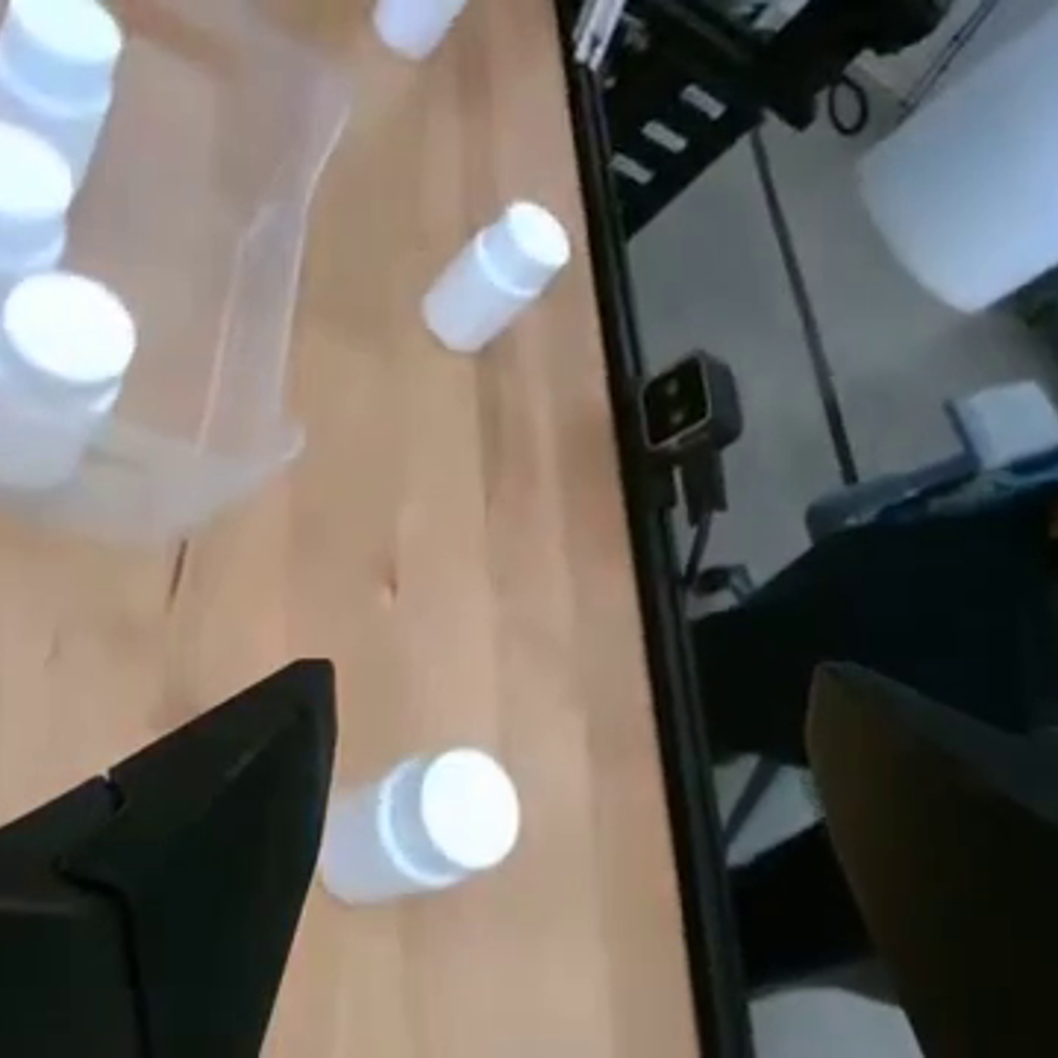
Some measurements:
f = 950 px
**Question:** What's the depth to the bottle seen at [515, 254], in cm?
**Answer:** ~43.6 cm

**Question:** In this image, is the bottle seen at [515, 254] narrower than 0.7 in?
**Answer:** no

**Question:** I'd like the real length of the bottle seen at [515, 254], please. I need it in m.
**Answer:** ~0.080 m

